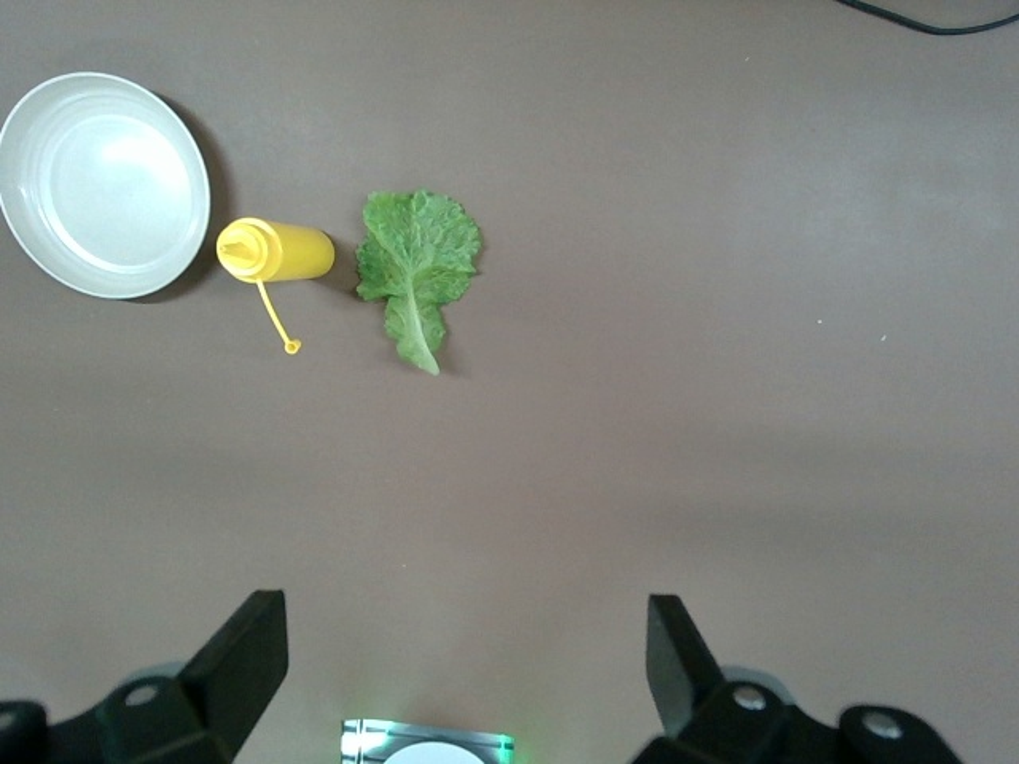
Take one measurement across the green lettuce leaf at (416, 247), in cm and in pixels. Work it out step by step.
Actual size: about 13.4 cm
Opposite edges: (386, 329), (436, 195)
Apparent size = sqrt((436 - 386)^2 + (329 - 195)^2) = 143 px
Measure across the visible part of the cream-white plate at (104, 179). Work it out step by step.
Actual size: about 20.0 cm
Opposite edges: (105, 75), (105, 296)
Apparent size = 296 - 75 = 221 px
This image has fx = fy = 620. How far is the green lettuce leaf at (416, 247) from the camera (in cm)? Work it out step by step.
Distance from the camera = focal length * actual size / apparent size = 620 * 13.4 / 143 = 58.1 cm
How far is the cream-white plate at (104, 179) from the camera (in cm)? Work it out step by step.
Distance from the camera = focal length * actual size / apparent size = 620 * 20.0 / 221 = 56.1 cm
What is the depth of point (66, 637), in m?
0.690
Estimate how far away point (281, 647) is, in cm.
14.6
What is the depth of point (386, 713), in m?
0.699
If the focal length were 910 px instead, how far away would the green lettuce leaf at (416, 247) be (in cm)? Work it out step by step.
Distance from the camera = focal length * actual size / apparent size = 910 * 13.4 / 143 = 85.3 cm
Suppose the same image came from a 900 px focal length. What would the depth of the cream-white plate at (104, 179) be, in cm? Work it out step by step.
Distance from the camera = focal length * actual size / apparent size = 900 * 20.0 / 221 = 81.4 cm
